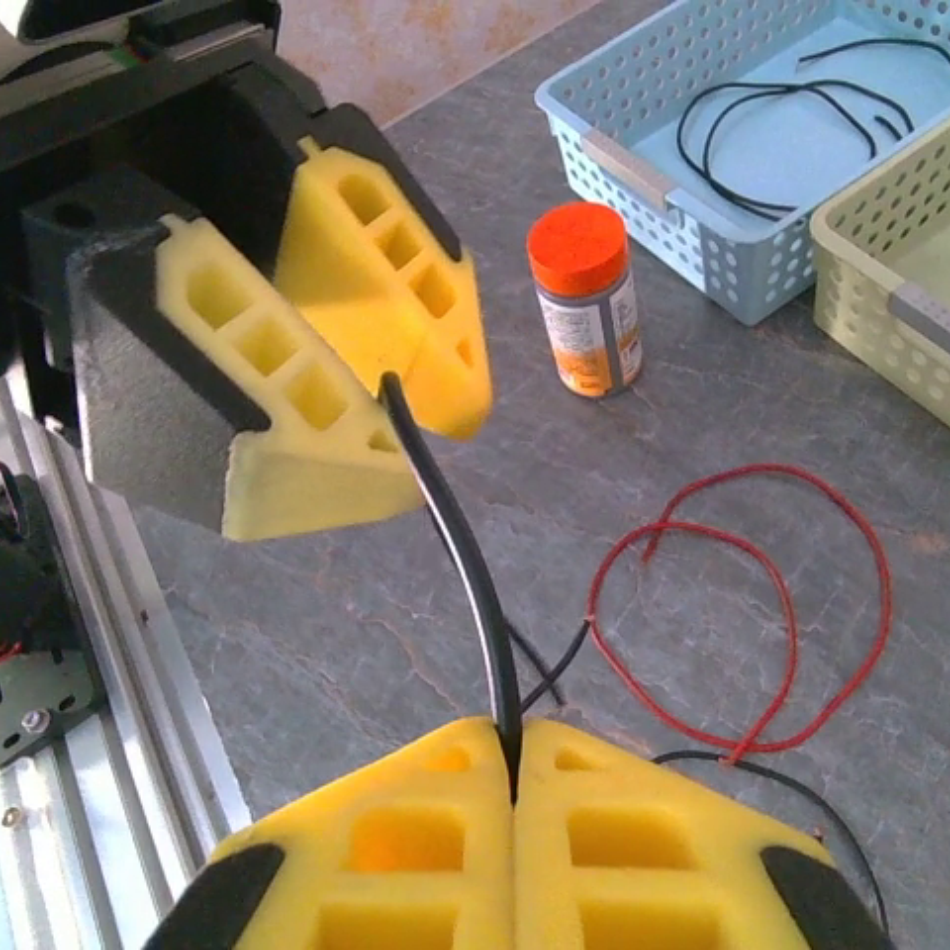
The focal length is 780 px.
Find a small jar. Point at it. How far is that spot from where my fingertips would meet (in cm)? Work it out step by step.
Where the fingertips would meet: at (523, 759), depth ≈ 9.3 cm
Small jar: at (582, 297), depth ≈ 39.9 cm
Forward = object depth - fingertip depth = 39.9 - 9.3 = 30.6 cm
Right of the fingertips ≈ 3.2 cm
Down from the fingertips ≈ -12.3 cm
Straight-line distance = sqrt(forward^2 + right^2 + down^2) = sqrt(30.6^2 + 3.2^2 + (-12.3)^2) = 33.1 cm
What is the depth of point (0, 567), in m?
0.435
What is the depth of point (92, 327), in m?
0.120
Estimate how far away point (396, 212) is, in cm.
16.1
